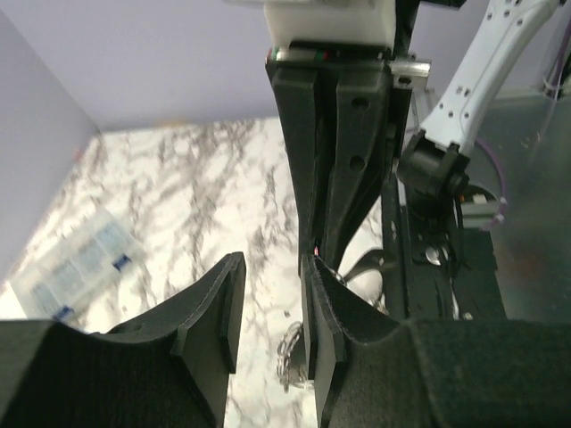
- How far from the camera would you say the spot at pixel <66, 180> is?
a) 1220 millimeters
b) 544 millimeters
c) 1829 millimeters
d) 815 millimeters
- d
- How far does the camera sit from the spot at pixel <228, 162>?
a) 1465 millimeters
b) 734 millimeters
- b
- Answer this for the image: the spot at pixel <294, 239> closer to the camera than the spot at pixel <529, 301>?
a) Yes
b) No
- b
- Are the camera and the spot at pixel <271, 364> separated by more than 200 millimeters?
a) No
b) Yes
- b
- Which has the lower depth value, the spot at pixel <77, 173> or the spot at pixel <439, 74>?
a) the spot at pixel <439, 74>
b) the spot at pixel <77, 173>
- a
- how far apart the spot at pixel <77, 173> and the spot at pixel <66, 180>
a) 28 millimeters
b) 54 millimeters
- a
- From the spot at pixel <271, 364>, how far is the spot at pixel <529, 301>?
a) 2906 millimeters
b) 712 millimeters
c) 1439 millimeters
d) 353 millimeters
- d
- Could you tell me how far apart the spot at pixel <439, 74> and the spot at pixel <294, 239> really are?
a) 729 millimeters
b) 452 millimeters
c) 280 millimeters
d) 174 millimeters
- b
